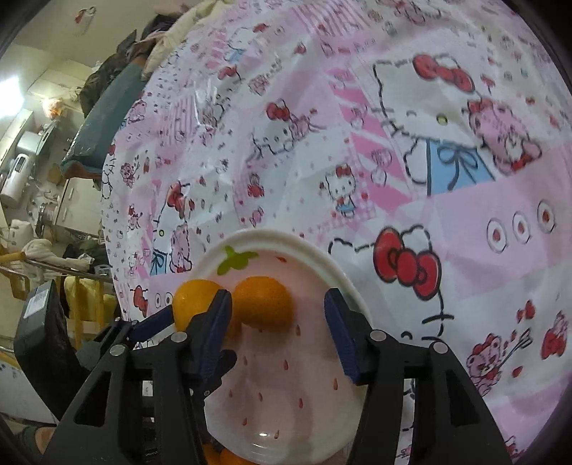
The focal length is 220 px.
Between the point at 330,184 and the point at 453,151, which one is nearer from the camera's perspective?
the point at 453,151

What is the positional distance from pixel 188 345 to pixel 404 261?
0.375 ft

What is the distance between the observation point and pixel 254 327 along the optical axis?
6.00 inches

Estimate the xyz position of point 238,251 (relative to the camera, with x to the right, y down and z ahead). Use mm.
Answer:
(-40, 16, 182)

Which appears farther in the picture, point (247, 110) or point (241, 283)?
point (247, 110)

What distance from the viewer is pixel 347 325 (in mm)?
84

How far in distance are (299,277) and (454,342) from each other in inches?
4.40

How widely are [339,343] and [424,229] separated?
0.077 meters

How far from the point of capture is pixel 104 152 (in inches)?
13.30

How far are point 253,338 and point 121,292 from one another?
0.364 metres

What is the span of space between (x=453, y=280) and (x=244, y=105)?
259 millimetres

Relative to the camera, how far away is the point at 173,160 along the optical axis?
0.313 metres

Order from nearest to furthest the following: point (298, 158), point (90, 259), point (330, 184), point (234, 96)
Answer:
point (330, 184), point (298, 158), point (234, 96), point (90, 259)

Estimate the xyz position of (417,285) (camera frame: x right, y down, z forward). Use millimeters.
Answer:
(72, 28, 103)

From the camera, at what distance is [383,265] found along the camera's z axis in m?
0.119

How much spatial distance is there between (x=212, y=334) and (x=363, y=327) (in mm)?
63

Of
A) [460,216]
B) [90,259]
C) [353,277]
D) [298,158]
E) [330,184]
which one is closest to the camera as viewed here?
[460,216]

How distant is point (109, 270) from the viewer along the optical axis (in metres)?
1.576

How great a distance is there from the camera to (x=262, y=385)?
0.505ft

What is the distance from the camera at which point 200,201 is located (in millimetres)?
228

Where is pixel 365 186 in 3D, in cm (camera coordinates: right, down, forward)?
(5.2, -3.1, 13.8)

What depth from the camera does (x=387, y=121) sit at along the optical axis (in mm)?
139

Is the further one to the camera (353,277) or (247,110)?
(247,110)
